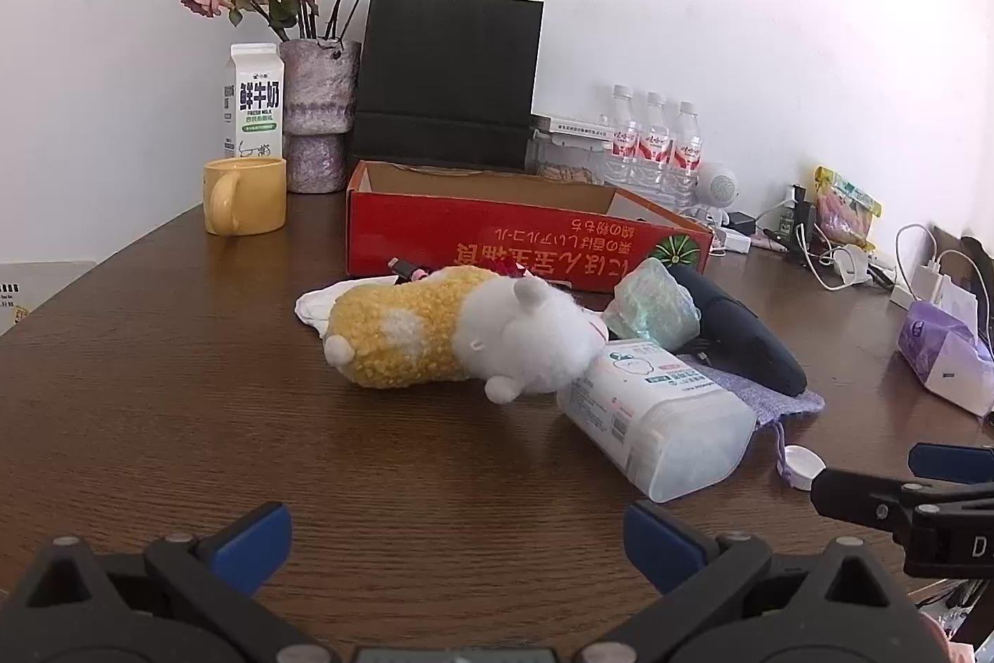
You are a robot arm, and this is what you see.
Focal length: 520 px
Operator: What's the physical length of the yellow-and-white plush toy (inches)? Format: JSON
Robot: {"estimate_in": 5.2}
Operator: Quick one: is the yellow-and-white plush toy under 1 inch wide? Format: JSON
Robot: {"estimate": false}
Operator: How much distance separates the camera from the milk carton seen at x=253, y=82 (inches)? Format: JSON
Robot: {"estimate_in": 23.4}
